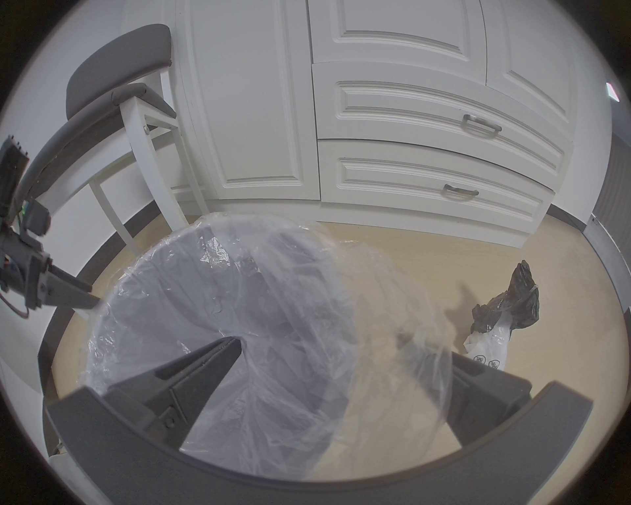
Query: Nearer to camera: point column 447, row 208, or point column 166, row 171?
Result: point column 447, row 208
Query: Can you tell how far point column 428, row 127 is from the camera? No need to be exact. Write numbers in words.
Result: eleven inches
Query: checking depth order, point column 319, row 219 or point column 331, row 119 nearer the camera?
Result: point column 331, row 119
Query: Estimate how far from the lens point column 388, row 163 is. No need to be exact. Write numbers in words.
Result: fifteen inches
